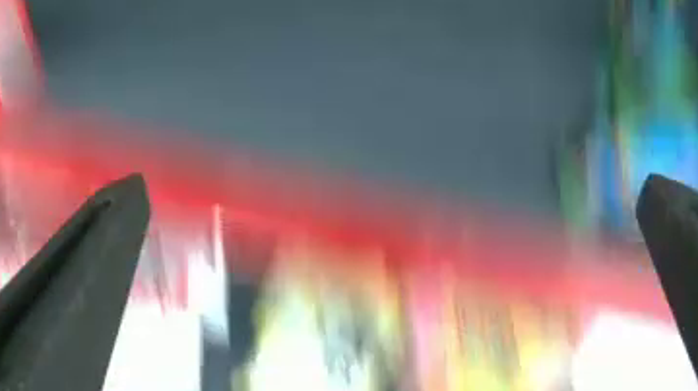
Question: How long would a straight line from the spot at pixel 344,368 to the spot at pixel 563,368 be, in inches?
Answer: 8.8 inches

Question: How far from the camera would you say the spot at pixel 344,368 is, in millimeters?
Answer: 677 millimeters

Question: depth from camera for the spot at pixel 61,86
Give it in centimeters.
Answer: 33.1 centimeters

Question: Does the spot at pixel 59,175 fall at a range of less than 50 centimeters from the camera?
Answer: Yes

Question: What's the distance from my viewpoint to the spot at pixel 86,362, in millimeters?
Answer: 93 millimeters

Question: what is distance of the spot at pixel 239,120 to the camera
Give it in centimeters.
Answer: 33.3 centimeters

